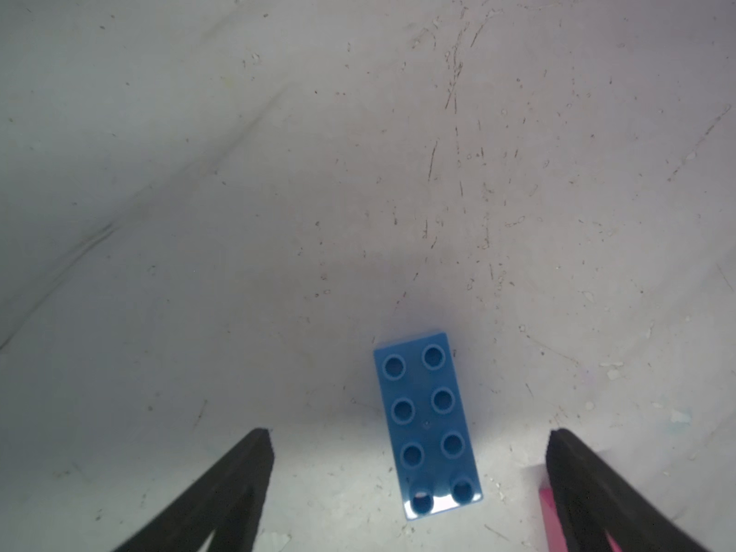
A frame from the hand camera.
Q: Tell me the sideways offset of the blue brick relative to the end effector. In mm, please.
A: For the fingers to line up with the blue brick, the hand should shift 6 mm right.
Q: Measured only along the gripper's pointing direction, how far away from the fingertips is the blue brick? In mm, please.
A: Counting only the direction the gripper points, the blue brick is ahead of the jaw tips by 22 mm.
